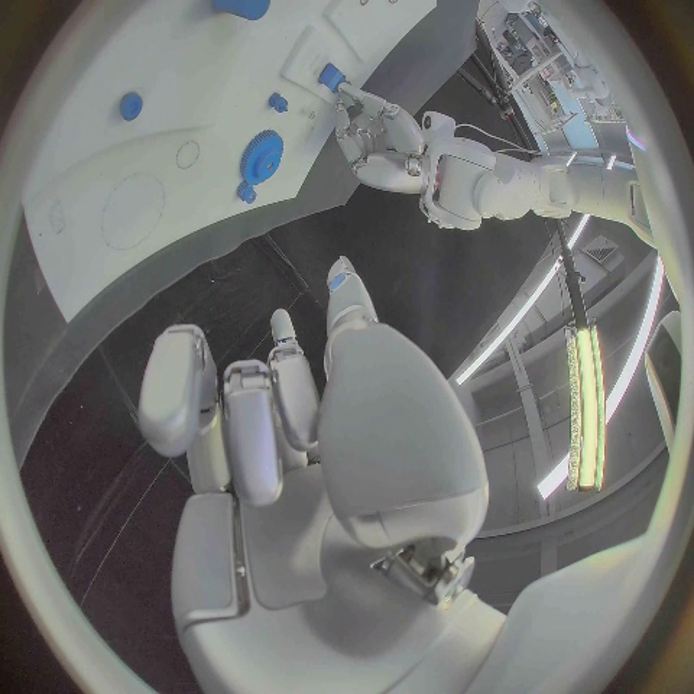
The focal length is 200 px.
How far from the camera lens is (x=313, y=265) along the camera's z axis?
1.00m

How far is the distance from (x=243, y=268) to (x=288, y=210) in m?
0.44

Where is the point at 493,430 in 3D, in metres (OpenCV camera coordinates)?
(2.148, 0.936, 2.144)

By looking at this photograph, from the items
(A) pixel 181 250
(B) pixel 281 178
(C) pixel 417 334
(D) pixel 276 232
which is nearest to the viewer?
(A) pixel 181 250

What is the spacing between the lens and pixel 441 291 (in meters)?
1.03

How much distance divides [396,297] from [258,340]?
0.76 metres

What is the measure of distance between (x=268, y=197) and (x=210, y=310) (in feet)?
1.67

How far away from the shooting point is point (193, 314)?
1.901 feet

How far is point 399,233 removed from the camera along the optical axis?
0.93 m

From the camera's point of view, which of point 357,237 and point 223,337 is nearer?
point 223,337

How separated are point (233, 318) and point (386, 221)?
811mm

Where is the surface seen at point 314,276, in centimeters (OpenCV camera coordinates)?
(-14.0, -30.1, 101.6)

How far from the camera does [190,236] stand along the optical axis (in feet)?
0.61

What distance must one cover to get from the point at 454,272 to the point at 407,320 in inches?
14.46

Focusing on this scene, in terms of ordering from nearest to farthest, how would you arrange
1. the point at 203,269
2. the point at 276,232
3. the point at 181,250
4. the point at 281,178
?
the point at 181,250
the point at 281,178
the point at 203,269
the point at 276,232

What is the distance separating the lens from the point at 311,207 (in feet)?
1.59

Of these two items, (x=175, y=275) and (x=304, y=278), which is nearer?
(x=175, y=275)

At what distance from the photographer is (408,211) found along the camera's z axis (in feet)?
2.86

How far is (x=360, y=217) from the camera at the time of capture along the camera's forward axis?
90.3 centimetres

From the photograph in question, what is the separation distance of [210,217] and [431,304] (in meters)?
1.13

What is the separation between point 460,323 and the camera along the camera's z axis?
3.608 feet

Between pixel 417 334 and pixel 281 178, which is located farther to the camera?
pixel 417 334

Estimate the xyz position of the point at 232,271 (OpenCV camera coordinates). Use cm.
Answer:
(-43.4, -24.3, 68.8)
